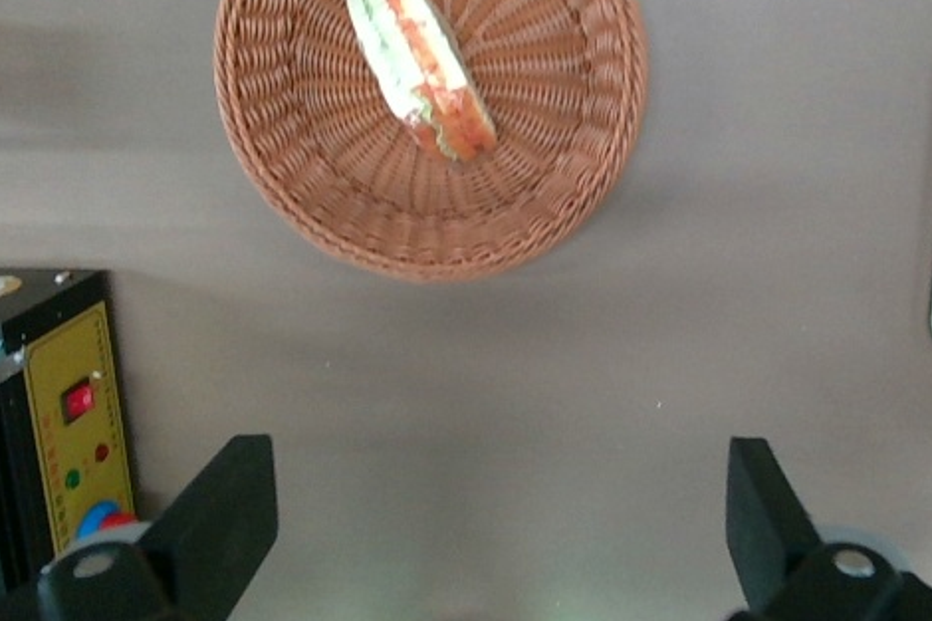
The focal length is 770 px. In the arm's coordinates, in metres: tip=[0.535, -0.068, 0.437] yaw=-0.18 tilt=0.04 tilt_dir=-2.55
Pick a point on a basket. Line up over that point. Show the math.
Basket: pixel (562, 143)
Going straight down, the gripper lands at: (560, 165)
Gap right in the picture ~ 0.001 m
Gap up in the picture ~ 0.015 m
Picture right, in the arm's axes = (cos(yaw), sin(yaw)) = (cos(-0.18), sin(-0.18)) = (0.984, -0.179)
Picture up, in the arm's axes = (-sin(yaw), cos(yaw)) = (0.179, 0.984)
Move = gap right * picture right + gap up * picture up = 0.001 * (0.984, -0.179) + 0.015 * (0.179, 0.984) = (0.004, 0.015) m
Target = tip + move = (0.535, -0.068) + (0.004, 0.015) = (0.539, -0.053) m
Distance to move = sqrt(0.004**2 + 0.015**2) = 0.016 m
Already lined up (within 0.02 m)? 0.016 < 0.02, so yes
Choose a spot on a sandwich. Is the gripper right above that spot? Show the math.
Sandwich: pixel (419, 58)
Going straight down, the gripper lands at: (560, 165)
Gap right in the picture ~ -0.082 m
Gap up in the picture ~ 0.081 m
Picture right, in the arm's axes = (cos(yaw), sin(yaw)) = (cos(-0.18), sin(-0.18)) = (0.984, -0.179)
Picture up, in the arm's axes = (-sin(yaw), cos(yaw)) = (0.179, 0.984)
Move = gap right * picture right + gap up * picture up = -0.082 * (0.984, -0.179) + 0.081 * (0.179, 0.984) = (-0.066, 0.094) m
Target = tip + move = (0.535, -0.068) + (-0.066, 0.094) = (0.469, 0.026) m
Distance to move = sqrt((-0.066)**2 + 0.094**2) = 0.115 m
Lined up (within 0.02 m)? 0.115 >= 0.02, so no
